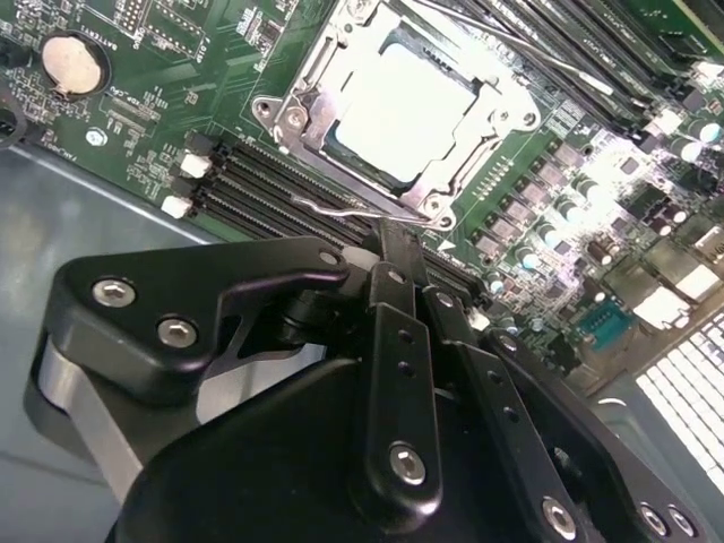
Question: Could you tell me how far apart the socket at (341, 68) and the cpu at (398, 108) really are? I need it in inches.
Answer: 1.0 inches

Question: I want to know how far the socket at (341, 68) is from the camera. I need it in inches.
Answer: 6.6 inches

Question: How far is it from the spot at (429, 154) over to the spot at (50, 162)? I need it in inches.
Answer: 6.2 inches

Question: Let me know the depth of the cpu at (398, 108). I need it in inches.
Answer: 6.9 inches

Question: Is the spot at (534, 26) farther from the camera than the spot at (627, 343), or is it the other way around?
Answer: The spot at (627, 343)

